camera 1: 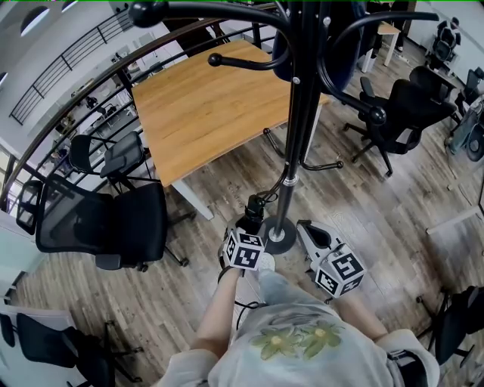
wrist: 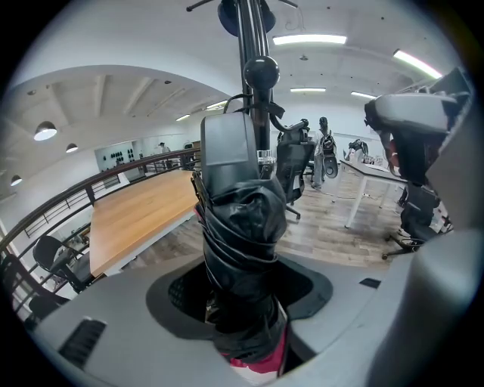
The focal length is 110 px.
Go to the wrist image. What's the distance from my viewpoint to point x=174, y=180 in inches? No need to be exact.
about 36 inches
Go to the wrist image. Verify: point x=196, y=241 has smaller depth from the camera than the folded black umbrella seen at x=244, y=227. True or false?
false
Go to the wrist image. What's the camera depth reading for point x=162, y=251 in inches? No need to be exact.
about 43 inches
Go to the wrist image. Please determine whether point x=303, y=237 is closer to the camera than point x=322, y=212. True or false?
true
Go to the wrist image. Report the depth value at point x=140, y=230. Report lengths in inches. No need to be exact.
about 14 inches
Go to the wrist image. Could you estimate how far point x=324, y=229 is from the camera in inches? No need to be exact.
about 52 inches
